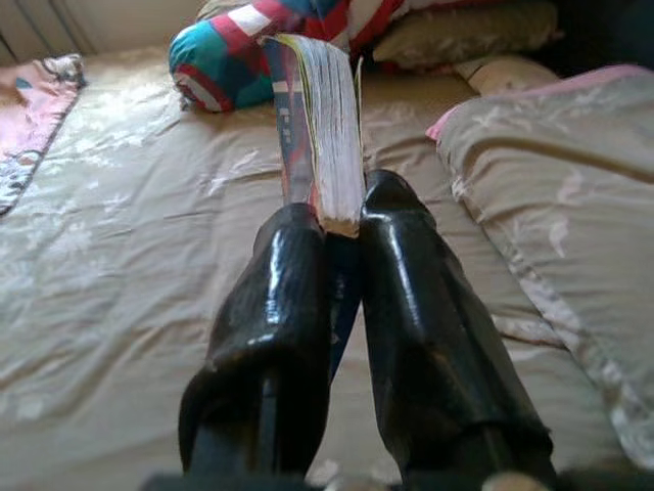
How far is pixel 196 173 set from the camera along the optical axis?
0.80 meters

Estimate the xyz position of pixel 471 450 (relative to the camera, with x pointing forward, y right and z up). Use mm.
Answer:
(65, 24, -33)

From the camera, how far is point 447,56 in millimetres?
913

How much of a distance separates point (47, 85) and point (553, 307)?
130.2 cm

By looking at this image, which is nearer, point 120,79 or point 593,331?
point 593,331

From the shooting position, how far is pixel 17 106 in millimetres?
1052

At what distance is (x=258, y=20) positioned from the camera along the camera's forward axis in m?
0.87

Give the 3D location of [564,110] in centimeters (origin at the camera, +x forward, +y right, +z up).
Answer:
(60.8, 36.4, 19.9)

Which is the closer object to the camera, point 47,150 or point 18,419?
point 18,419

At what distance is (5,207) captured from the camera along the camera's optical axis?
764 mm

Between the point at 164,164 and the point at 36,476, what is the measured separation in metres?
0.58

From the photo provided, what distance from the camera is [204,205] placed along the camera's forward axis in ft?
2.38

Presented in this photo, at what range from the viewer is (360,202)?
85mm

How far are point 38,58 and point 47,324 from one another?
121.4 centimetres

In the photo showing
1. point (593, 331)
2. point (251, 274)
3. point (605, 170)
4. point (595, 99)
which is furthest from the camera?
point (595, 99)

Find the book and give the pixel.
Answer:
(319, 134)

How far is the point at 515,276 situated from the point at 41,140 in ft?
3.35

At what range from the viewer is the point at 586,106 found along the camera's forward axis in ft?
1.99
